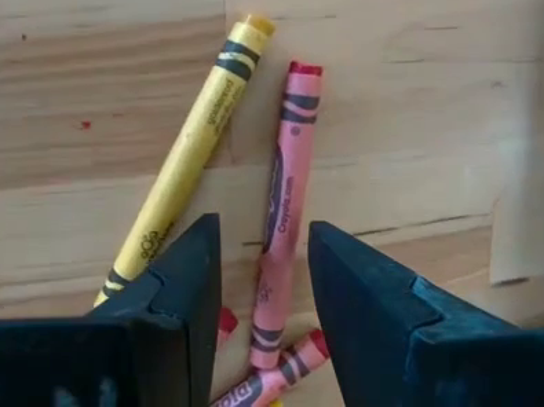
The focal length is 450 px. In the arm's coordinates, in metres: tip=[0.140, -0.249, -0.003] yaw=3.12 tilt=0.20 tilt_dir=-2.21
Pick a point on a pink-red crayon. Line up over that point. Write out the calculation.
Pink-red crayon: at (260, 388)
Spot straight below the gripper: (273, 229)
Gap right in the picture ≈ -0.002 m
Gap up in the picture ≈ -0.047 m
Picture right, in the arm's axes = (cos(yaw), sin(yaw)) = (cos(3.12), sin(3.12)) = (-1.000, 0.022)
Picture up, in the arm's axes = (-sin(yaw), cos(yaw)) = (-0.022, -1.000)
Move = gap right × picture right + gap up × picture up = -0.002 × (-1.000, 0.022) + (-0.047) × (-0.022, -1.000) = (0.003, 0.047) m
New position = tip + move = (0.140, -0.249) + (0.003, 0.047) = (0.143, -0.202) m
Distance to move = √(0.003² + 0.047²) = 0.047 m
Already lined up (within 0.02 m)? 0.047 ≥ 0.02, so no
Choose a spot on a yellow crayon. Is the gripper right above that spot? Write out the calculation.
Yellow crayon: at (230, 74)
Spot straight below the gripper: (273, 229)
Gap right in the picture ≈ -0.011 m
Gap up in the picture ≈ 0.039 m
Picture right, in the arm's axes = (cos(yaw), sin(yaw)) = (cos(3.12), sin(3.12)) = (-1.000, 0.022)
Picture up, in the arm's axes = (-sin(yaw), cos(yaw)) = (-0.022, -1.000)
Move = gap right × picture right + gap up × picture up = -0.011 × (-1.000, 0.022) + 0.039 × (-0.022, -1.000) = (0.010, -0.039) m
New position = tip + move = (0.140, -0.249) + (0.010, -0.039) = (0.150, -0.288) m
Distance to move = √(0.010² + (-0.039)²) = 0.040 m
Lined up (within 0.02 m)? 0.040 ≥ 0.02, so no
